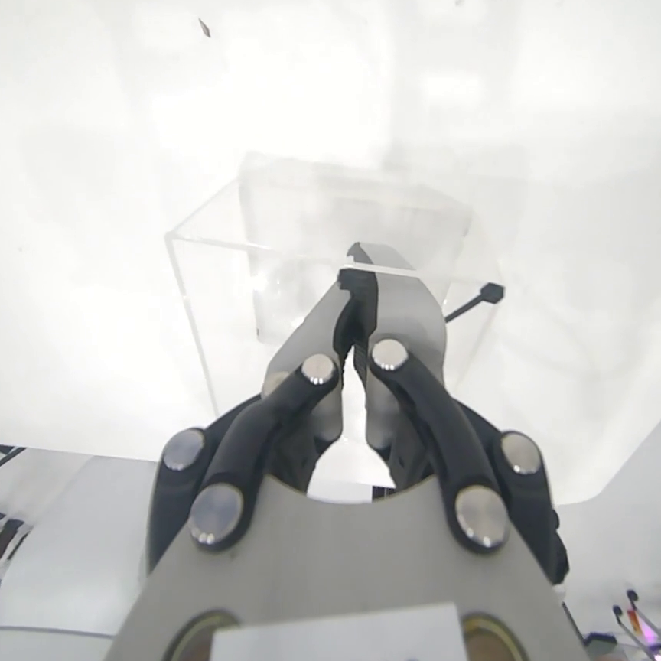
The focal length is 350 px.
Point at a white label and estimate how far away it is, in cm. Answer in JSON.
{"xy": [408, 653], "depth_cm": 4.4}
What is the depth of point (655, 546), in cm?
200.8
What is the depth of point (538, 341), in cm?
15.5
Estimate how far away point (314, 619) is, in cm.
4.7
